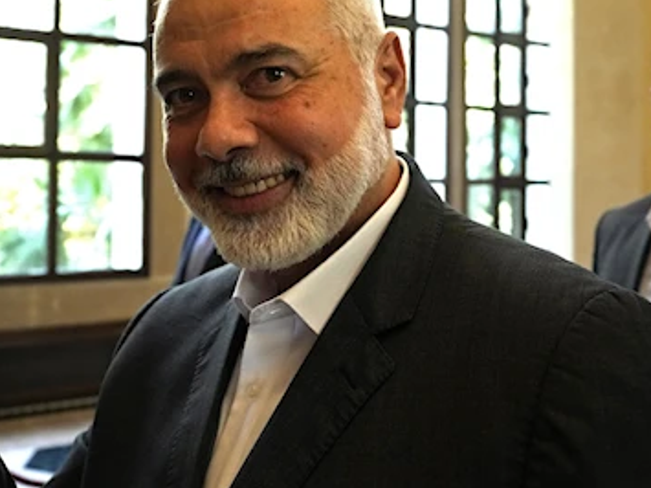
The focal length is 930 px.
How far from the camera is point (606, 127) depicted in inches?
268

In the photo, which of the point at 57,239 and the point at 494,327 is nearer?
the point at 494,327

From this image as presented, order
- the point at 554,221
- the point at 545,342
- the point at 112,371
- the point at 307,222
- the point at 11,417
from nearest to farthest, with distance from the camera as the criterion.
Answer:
the point at 545,342, the point at 307,222, the point at 112,371, the point at 11,417, the point at 554,221

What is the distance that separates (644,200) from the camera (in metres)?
2.74

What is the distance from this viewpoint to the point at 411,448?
1.05m

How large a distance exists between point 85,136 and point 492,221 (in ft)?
10.7

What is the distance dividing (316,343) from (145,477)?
33 cm

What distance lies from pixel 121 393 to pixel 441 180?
5.15m

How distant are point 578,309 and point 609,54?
6.18 meters

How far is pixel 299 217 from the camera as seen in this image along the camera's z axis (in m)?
1.24

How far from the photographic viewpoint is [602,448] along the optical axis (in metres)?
0.98

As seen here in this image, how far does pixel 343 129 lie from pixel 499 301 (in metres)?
0.33

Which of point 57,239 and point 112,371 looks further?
point 57,239

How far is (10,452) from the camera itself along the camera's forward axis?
3.51m

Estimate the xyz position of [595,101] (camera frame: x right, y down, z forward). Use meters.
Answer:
(1.95, -1.03, 6.76)

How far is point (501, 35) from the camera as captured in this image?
6835 mm

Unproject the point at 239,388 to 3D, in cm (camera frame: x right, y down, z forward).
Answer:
(-12, 20, 128)

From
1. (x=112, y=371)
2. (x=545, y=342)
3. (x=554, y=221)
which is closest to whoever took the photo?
(x=545, y=342)

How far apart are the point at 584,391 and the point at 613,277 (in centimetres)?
174

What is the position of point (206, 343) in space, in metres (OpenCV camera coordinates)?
(-0.18, 0.15, 1.40)

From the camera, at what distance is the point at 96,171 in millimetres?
4712

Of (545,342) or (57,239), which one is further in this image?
(57,239)

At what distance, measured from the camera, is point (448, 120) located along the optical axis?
6.50 metres
